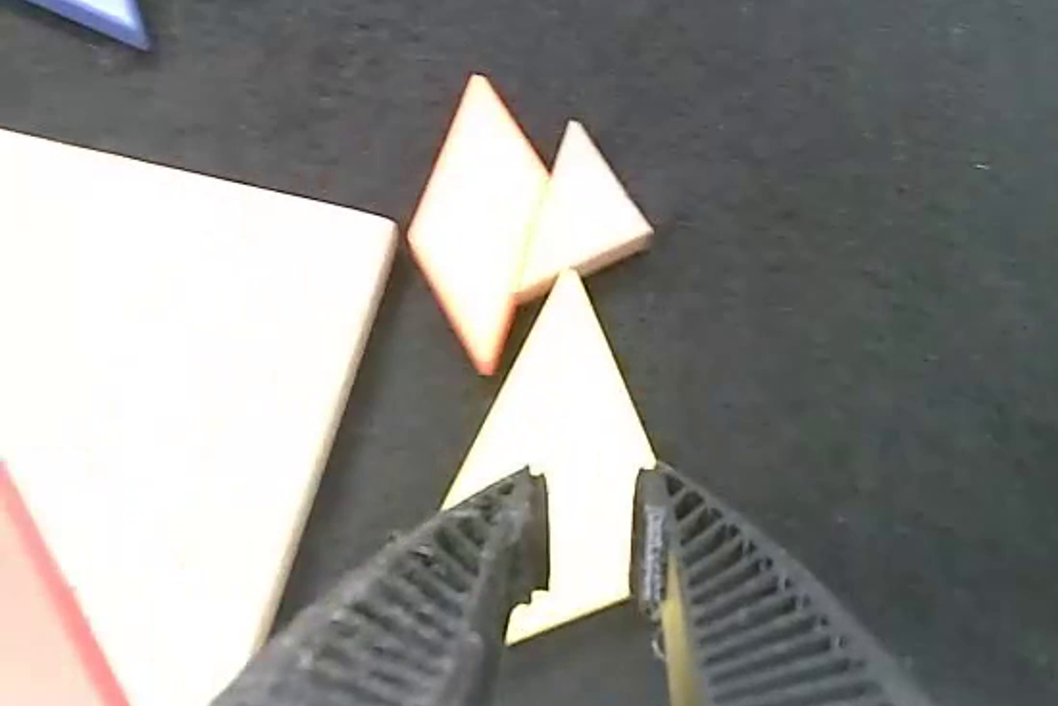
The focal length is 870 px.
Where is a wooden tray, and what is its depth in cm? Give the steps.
Position in the image: (156, 376)
Opposite edges: (96, 639), (201, 175)
Apparent size = √((201 − 96)² + (639 − 175)²) = 476 px
Actual size ≈ 9.2 cm
Distance = focal length × actual size / apparent size = 870 × 9.2 / 476 = 16.8 cm
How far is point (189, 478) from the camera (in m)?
0.165
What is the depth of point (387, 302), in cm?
18.3
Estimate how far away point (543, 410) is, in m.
0.175
